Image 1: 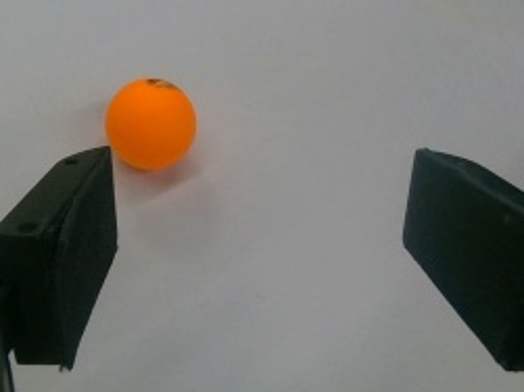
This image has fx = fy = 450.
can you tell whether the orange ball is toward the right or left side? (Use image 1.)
left
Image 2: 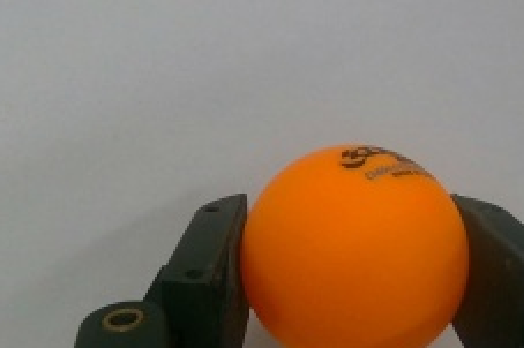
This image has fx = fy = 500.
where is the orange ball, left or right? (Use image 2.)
right
